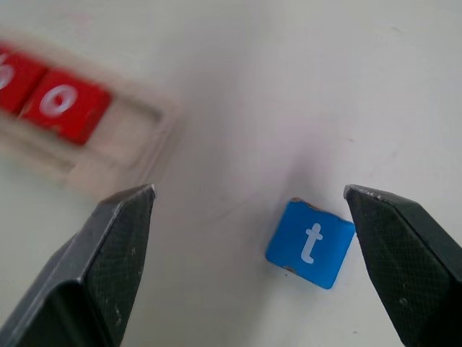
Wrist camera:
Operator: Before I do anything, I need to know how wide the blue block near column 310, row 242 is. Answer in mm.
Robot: 29 millimetres.
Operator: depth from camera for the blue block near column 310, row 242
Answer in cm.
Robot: 11.9 centimetres.
